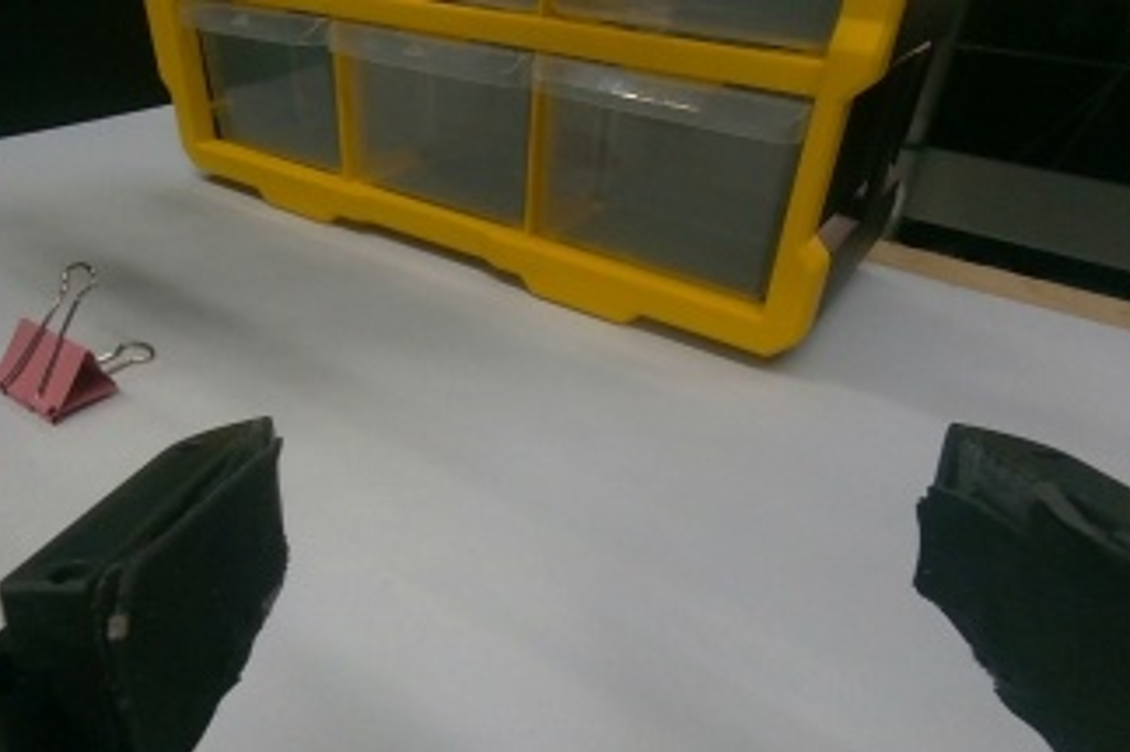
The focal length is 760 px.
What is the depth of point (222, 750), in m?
0.174
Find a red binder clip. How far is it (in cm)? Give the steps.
Pixel: (47, 376)
Edges: (40, 325), (106, 398)
Size in the image = √((106 - 40)² + (398 - 325)²) = 98 px
Real size ≈ 3.6 cm
Distance = focal length · real size / size in the image = 760 · 3.6 / 98 = 27.9 cm
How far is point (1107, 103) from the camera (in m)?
1.351
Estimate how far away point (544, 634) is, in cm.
20.4
